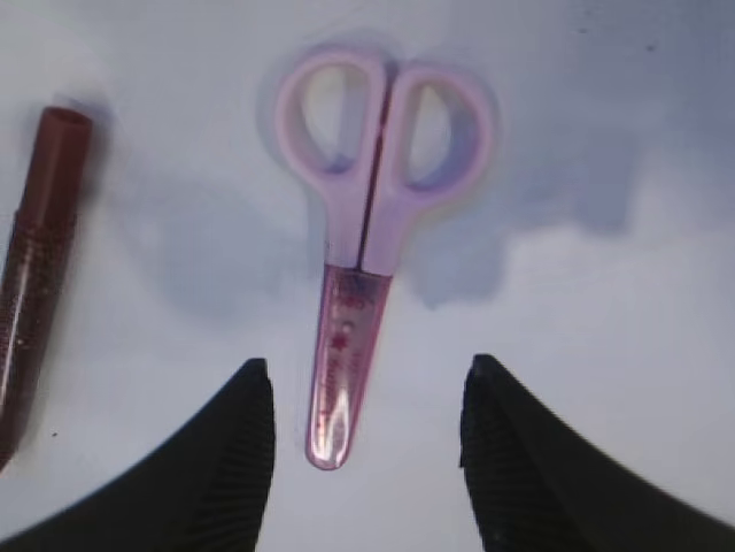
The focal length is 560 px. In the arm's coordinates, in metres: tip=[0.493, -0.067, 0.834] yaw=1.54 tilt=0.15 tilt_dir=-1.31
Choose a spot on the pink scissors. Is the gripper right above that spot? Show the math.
Pink scissors: at (373, 201)
Where the gripper would land: (380, 293)
Gap right in the image ≈ -0.003 m
Gap up in the image ≈ 0.025 m
Image right, in the arm's axes = (cos(yaw), sin(yaw)) = (cos(1.54), sin(1.54)) = (0.031, 1.000)
Image up, in the arm's axes = (-sin(yaw), cos(yaw)) = (-1.000, 0.031)
Move = gap right · image right + gap up · image up = -0.003 · (0.031, 1.000) + 0.025 · (-1.000, 0.031) = (-0.025, -0.002) m
New position = tip + move = (0.493, -0.067) + (-0.025, -0.002) = (0.468, -0.069) m
Length of the move = √((-0.025)² + (-0.002)²) = 0.025 m
Lined up (within 0.02 m)? 0.025 ≥ 0.02, so no
